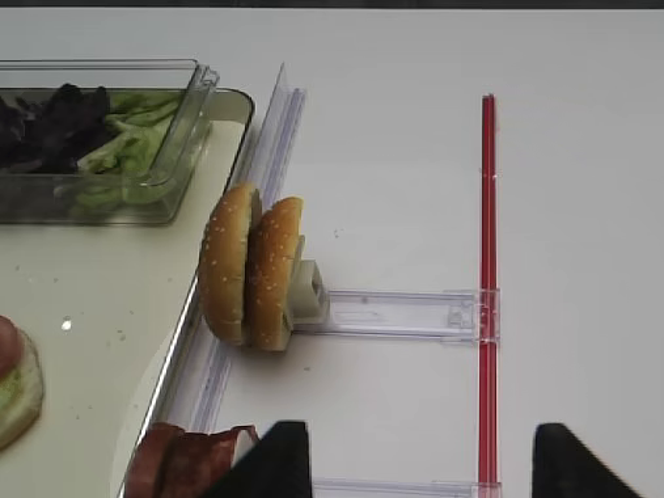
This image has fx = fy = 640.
What vertical jog, in the end effector's frame, puts the fingertips in line with the meat patties at (185, 476) in centimeters?
Answer: 11.0 centimeters down.
Please say whether the meat patties at (185, 476) lies to the right of the robot's hand. Answer yes or no.
Answer: No.
how far forward along the gripper's axis is the meat patties at (185, 476) relative to the finger tips
Give it in centimeters.
Answer: 14.4 centimeters.
